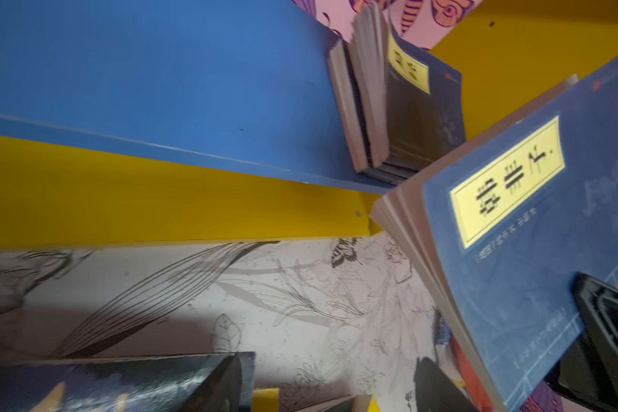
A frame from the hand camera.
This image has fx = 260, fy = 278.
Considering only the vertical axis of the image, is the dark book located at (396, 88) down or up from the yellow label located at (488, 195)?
up
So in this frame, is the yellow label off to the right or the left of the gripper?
right
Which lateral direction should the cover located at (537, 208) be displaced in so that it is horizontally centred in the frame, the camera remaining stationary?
left
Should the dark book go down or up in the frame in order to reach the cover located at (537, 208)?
down
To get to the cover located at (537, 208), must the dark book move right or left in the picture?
right
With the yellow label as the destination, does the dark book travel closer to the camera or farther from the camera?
closer
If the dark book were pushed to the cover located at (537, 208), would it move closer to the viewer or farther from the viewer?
closer
